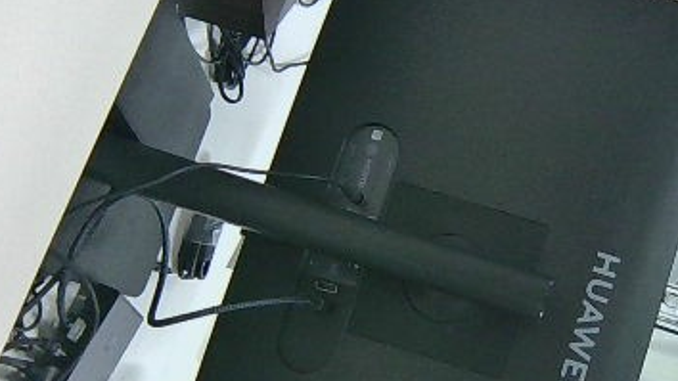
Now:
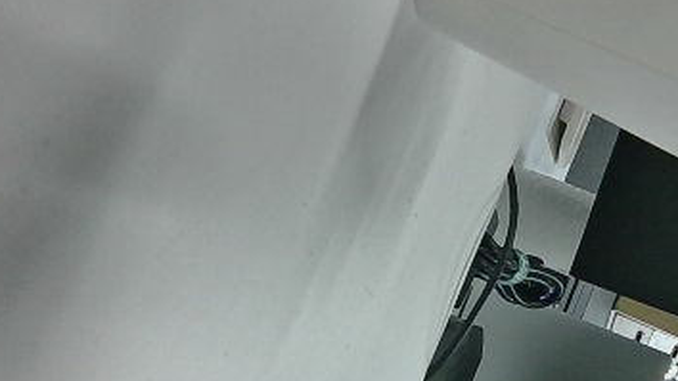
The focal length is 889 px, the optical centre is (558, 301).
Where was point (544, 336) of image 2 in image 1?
out of view
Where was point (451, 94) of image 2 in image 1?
out of view
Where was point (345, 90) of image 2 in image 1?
out of view
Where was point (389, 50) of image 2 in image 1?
out of view
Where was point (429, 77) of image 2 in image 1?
out of view
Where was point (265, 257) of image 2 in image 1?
out of view
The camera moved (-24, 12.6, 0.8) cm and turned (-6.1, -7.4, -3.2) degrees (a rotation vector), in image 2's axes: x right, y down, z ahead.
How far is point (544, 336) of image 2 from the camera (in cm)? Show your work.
In image 1: out of view, so can't triangulate
Depth ≈ 82.0 cm
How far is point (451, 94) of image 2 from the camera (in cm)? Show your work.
In image 1: out of view, so can't triangulate
Depth ≈ 34.5 cm
